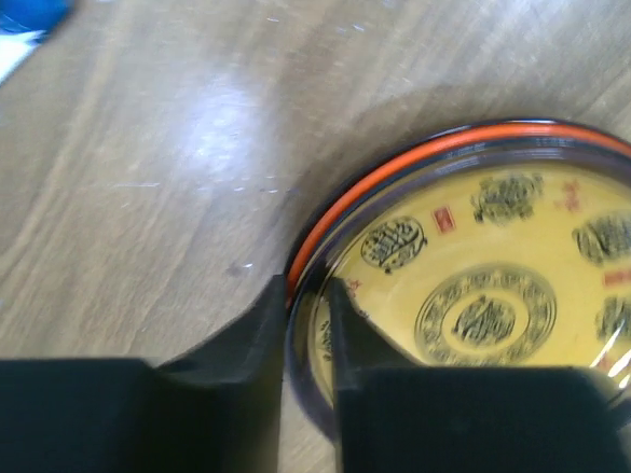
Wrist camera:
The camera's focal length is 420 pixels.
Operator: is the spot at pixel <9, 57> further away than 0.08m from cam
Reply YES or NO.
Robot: YES
